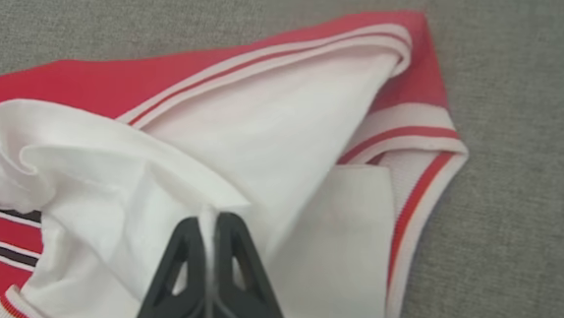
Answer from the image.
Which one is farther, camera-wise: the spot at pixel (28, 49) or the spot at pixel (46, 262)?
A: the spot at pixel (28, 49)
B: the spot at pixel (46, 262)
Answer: A
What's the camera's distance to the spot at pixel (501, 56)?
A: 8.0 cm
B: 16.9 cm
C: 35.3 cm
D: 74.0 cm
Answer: B
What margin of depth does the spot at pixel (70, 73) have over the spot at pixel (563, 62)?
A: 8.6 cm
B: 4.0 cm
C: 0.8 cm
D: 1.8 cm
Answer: B
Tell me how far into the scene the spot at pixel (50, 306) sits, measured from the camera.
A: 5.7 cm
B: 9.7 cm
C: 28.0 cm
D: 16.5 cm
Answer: D
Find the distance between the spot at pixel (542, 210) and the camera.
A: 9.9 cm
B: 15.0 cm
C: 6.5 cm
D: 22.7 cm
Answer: B
